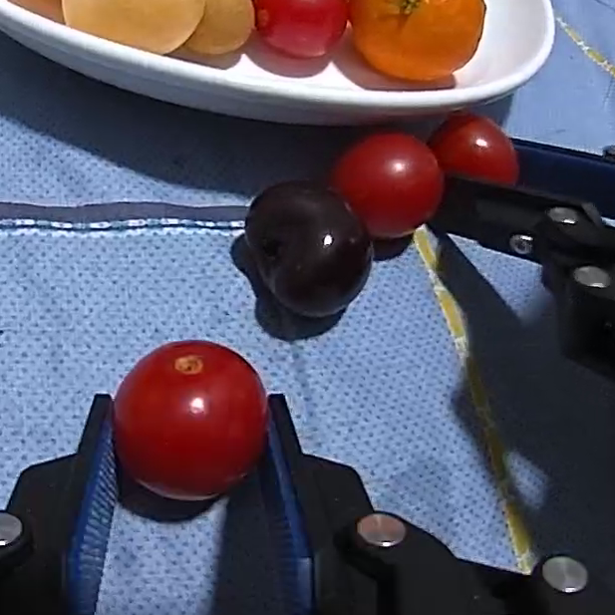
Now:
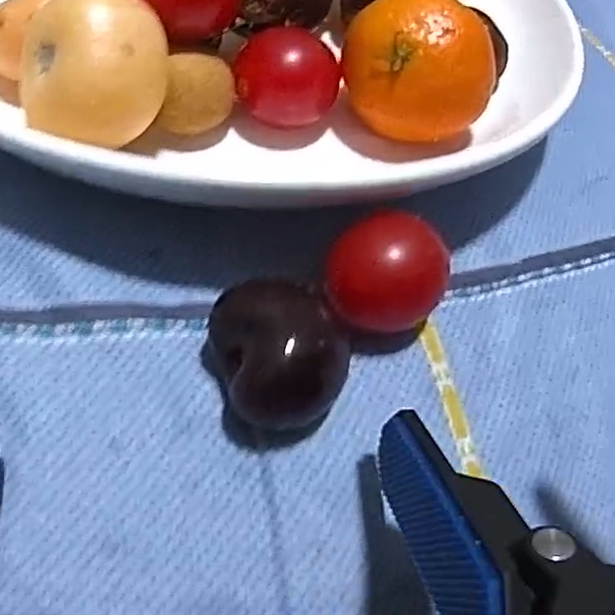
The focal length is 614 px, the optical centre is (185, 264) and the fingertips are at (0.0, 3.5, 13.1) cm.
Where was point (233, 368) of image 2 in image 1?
[271, 261]
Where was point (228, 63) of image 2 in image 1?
out of view
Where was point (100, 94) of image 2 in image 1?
[154, 3]
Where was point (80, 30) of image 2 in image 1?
out of view
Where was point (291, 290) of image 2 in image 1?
[324, 191]
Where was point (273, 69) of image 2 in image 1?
[292, 2]
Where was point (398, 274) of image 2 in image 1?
[405, 187]
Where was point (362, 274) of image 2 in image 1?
[372, 186]
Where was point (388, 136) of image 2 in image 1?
[385, 72]
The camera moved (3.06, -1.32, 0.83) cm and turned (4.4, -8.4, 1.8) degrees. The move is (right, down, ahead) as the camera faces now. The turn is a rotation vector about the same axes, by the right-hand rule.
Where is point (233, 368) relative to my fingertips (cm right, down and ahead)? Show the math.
Match in image 1: (271, 261)
Lens distortion: small
With the camera's turn undone = (271, 261) rotated by (-4.4, 8.4, -1.8) degrees = (366, 305)
Parallax in x = 366 − 233 = 133 px
Pixels from centre = 366 − 185 = 181 px
Depth = (focal length × move right − pixels from centre × move ahead) / parallax = (614 × 3.06 − 181 × 0.83) / 133 = (1878.84 − 150.23) / 133 = 1728.61 / 133 = 13.0 cm
Right of the camera = (x − centre x) × depth / focal length = (233 − 185) × 13.0 / 614 = 1.0 cm
Down from the camera = (y − centre y) × depth / focal length = (368 − 264) × 13.0 / 614 = 2.2 cm
From the fingertips = (right, down, depth) − fingertips = (1.0, 2.2, 13.0) − (0.0, 3.5, 13.1) = (1.0, -1.3, -0.1) cm
Between the fingers? maybe
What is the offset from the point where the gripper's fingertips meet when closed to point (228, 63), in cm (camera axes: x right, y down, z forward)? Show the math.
Match in image 1: out of view, so can't triangulate
Estimated depth ≈ 16.9 cm
Right of the camera ≈ 1.2 cm
Down from the camera ≈ -5.8 cm
From the fingertips = (right, down, depth) − fingertips = (1.2, -5.8, 16.9) − (0.0, 3.5, 13.1) = (1.2, -9.3, 3.8) cm
Between the fingers? no
